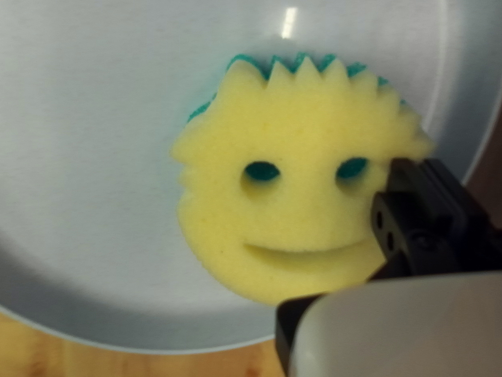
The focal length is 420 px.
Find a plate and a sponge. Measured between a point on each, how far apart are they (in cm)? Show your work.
Plate: pixel (55, 167), depth ≈ 18.0 cm
Sponge: pixel (298, 136), depth ≈ 14.5 cm
Difference in the image plane ≈ 10.2 cm
Depth difference = 18.0 − 14.5 = 3.5 cm
Total distance = √(difference in the image plane² + depth difference²) = √(10.2² + 3.5²) = 10.8 cm
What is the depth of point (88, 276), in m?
0.21
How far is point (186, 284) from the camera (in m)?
0.22
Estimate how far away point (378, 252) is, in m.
0.17
